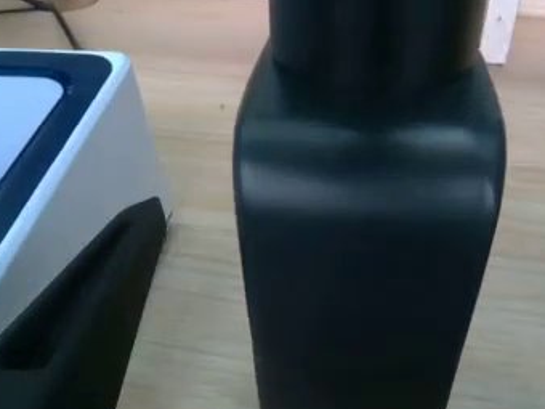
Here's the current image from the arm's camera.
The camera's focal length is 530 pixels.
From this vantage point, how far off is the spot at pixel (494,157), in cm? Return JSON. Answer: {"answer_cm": 6.1}
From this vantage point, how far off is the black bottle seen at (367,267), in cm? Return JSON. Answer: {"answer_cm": 6.7}
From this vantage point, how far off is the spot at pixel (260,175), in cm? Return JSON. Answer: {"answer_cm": 6.5}
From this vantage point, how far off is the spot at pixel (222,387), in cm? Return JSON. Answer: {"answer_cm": 15.4}
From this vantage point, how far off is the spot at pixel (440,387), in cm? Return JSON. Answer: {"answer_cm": 7.9}
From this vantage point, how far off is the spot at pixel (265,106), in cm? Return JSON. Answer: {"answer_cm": 6.9}
